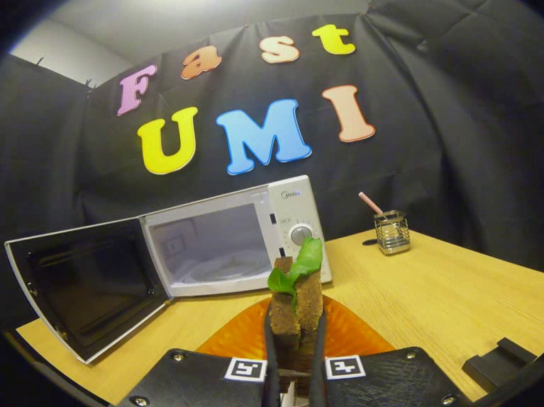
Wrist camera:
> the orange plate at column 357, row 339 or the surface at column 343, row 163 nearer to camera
the orange plate at column 357, row 339
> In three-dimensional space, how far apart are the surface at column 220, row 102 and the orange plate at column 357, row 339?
about 1020 millimeters
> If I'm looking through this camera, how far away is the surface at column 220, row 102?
about 890 millimeters
